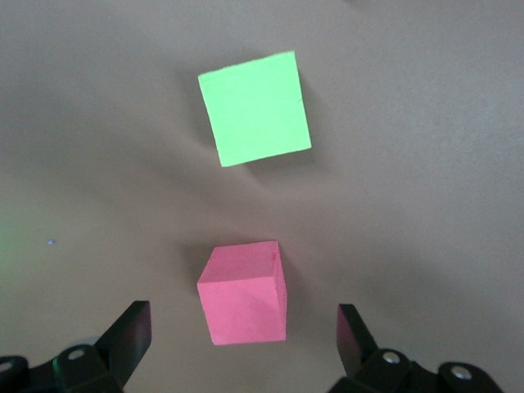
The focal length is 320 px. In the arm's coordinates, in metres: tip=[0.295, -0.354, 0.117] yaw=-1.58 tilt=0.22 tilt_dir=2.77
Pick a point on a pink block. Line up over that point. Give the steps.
Pink block: at (241, 286)
Going straight down, the gripper lands at: (263, 228)
Offset right in the picture ≈ -0.013 m
Offset up in the picture ≈ -0.022 m
Picture right, in the arm's axes = (cos(yaw), sin(yaw)) = (cos(-1.58), sin(-1.58)) = (-0.009, -1.000)
Picture up, in the arm's axes = (-sin(yaw), cos(yaw)) = (1.000, -0.009)
Move = offset right × picture right + offset up × picture up = -0.013 × (-0.009, -1.000) + (-0.022) × (1.000, -0.009) = (-0.022, 0.013) m
Goal = tip + move = (0.295, -0.354) + (-0.022, 0.013) = (0.273, -0.341) m
Distance to move = √((-0.022)² + 0.013²) = 0.026 m
Lined up already (within 0.02 m)? 0.026 ≥ 0.02, so no
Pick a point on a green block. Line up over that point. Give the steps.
Green block: at (251, 97)
Going straight down, the gripper lands at: (263, 228)
Offset right in the picture ≈ 0.000 m
Offset up in the picture ≈ 0.111 m
Picture right, in the arm's axes = (cos(yaw), sin(yaw)) = (cos(-1.58), sin(-1.58)) = (-0.009, -1.000)
Picture up, in the arm's axes = (-sin(yaw), cos(yaw)) = (1.000, -0.009)
Move = offset right × picture right + offset up × picture up = 0.000 × (-0.009, -1.000) + 0.111 × (1.000, -0.009) = (0.111, -0.001) m
Goal = tip + move = (0.295, -0.354) + (0.111, -0.001) = (0.406, -0.355) m
Distance to move = √(0.111² + (-0.001)²) = 0.111 m
Lined up already (within 0.02 m)? 0.111 ≥ 0.02, so no
